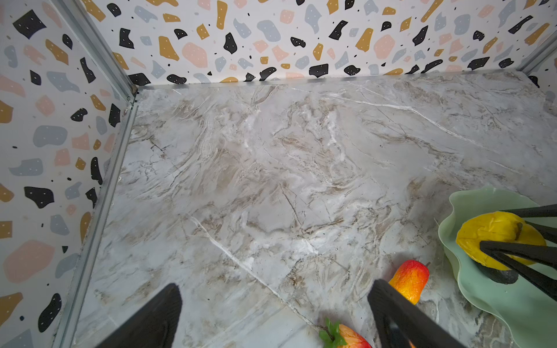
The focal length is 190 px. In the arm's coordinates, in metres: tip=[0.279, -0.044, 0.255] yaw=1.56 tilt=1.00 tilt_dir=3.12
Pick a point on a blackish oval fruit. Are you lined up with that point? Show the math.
Blackish oval fruit: at (499, 276)
Where the gripper would land if lowered vertically: (269, 302)
Error right in the picture ≈ 0.354 m
Error up in the picture ≈ 0.030 m
Picture right, in the arm's axes = (cos(yaw), sin(yaw)) = (cos(1.56), sin(1.56)) = (0.011, 1.000)
Picture up, in the arm's axes = (-sin(yaw), cos(yaw)) = (-1.000, 0.011)
Move = error right × picture right + error up × picture up = 0.354 × (0.011, 1.000) + 0.030 × (-1.000, 0.011) = (-0.026, 0.354) m
Goal = tip + move = (0.279, -0.044) + (-0.026, 0.354) = (0.253, 0.310) m
Distance to move = √((-0.026)² + 0.354²) = 0.355 m
Lined up (within 0.02 m)? 0.355 ≥ 0.02, so no
